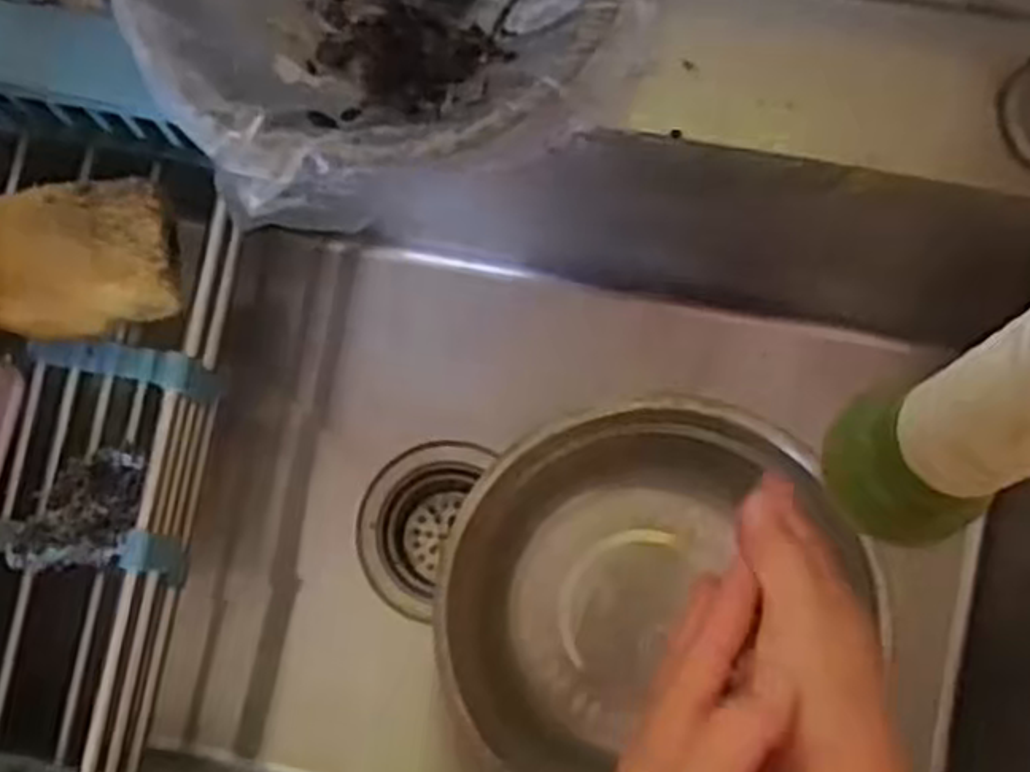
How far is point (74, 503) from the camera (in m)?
0.53
